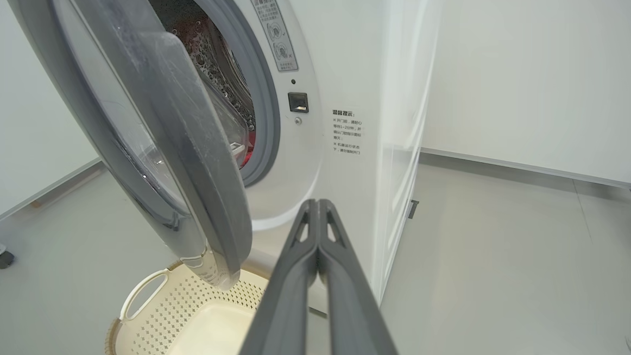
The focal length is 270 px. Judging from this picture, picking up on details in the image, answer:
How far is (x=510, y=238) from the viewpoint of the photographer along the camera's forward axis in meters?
0.71

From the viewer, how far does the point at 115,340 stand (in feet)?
1.28

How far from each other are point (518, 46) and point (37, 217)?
156.9cm

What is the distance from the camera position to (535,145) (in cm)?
78.1

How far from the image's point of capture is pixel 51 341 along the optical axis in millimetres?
536

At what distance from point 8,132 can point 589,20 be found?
1.63m

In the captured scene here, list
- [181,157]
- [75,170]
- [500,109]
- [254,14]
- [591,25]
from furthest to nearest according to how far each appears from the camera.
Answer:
[75,170], [500,109], [591,25], [254,14], [181,157]

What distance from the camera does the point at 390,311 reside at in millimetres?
562

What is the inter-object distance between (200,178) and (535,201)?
3.222ft

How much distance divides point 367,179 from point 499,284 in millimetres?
527

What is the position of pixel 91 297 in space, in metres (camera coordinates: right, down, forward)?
(-0.569, 0.302, 0.631)

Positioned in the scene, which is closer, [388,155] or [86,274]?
[388,155]

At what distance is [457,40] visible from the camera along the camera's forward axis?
0.71 meters

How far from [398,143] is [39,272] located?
100.7 centimetres

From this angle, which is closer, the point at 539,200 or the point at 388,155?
the point at 388,155

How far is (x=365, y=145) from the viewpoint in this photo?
280 mm

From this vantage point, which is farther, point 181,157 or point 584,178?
point 584,178

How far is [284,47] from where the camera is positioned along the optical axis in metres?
0.27

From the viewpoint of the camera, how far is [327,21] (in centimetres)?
23.3

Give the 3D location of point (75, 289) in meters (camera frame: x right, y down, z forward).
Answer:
(-0.630, 0.291, 0.651)

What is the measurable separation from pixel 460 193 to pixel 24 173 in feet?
4.92

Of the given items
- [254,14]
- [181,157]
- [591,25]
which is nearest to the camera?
[181,157]

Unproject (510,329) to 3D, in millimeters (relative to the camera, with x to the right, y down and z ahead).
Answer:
(391, 304, 518)
